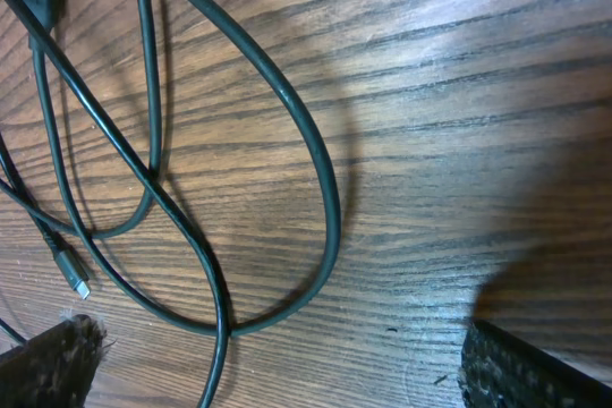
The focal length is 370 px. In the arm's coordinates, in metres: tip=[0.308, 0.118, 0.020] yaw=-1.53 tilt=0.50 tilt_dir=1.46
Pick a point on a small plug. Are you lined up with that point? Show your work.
Small plug: at (76, 275)
Spot straight below the gripper: (327, 285)
Offset right in the picture ≈ -0.143 m
Offset up in the picture ≈ -0.039 m (measured parallel to the ground, though from here the point appears above the landing spot)
Picture right, in the arm's axes = (cos(yaw), sin(yaw)) = (cos(-1.53), sin(-1.53)) = (0.041, -0.999)
Picture up, in the arm's axes = (-sin(yaw), cos(yaw)) = (0.999, 0.041)
Move = offset right × picture right + offset up × picture up = -0.143 × (0.041, -0.999) + (-0.039) × (0.999, 0.041) = (-0.045, 0.141) m
Goal = tip + move = (0.308, 0.118) + (-0.045, 0.141) = (0.263, 0.259) m
Length of the move = √((-0.045)² + 0.141²) = 0.148 m
Lined up (within 0.02 m)? 0.148 ≥ 0.02, so no
